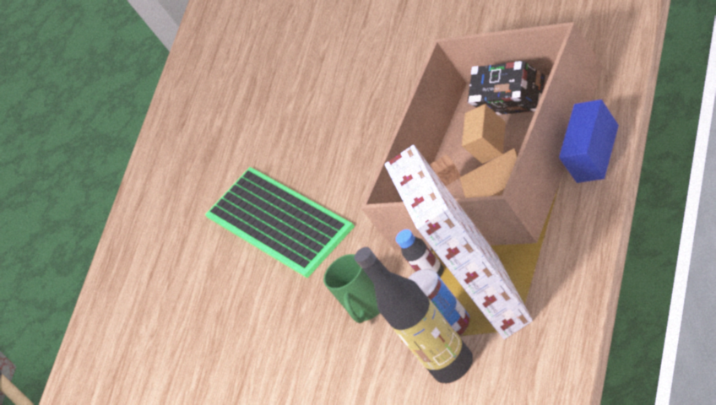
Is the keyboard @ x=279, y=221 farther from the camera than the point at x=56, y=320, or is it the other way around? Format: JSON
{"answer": "point at x=56, y=320"}

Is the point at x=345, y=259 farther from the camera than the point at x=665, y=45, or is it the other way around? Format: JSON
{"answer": "point at x=665, y=45"}

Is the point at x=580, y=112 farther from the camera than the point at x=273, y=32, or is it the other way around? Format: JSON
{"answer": "point at x=273, y=32"}

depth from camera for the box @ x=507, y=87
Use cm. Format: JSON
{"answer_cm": 382}

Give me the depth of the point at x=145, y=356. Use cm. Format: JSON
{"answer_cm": 399}

